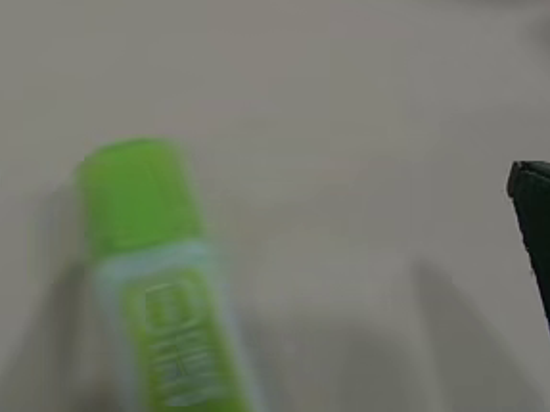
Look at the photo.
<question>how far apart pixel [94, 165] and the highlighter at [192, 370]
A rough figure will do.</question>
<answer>The actual distance between pixel [94, 165] and the highlighter at [192, 370] is close to 2 in.</answer>
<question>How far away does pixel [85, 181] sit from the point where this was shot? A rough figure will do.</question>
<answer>The camera is separated from pixel [85, 181] by 6 in.</answer>
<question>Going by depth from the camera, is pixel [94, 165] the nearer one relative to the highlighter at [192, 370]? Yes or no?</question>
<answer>No.</answer>
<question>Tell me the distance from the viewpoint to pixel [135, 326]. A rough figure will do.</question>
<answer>From the lens, pixel [135, 326] is about 5 in away.</answer>
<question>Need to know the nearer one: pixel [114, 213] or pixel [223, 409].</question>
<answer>Weighing pixel [114, 213] against pixel [223, 409] for camera distance, the nearer is pixel [223, 409].</answer>
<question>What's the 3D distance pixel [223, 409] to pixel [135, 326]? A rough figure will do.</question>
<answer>As the crow flies, pixel [223, 409] to pixel [135, 326] is 1 in.</answer>
